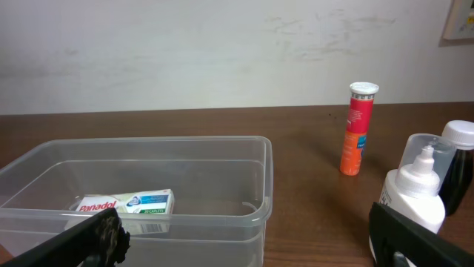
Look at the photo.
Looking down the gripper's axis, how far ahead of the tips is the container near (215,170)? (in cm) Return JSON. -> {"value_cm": 19.9}
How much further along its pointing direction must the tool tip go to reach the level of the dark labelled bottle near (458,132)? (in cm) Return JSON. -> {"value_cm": 15.3}
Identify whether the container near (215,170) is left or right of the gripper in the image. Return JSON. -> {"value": "left"}
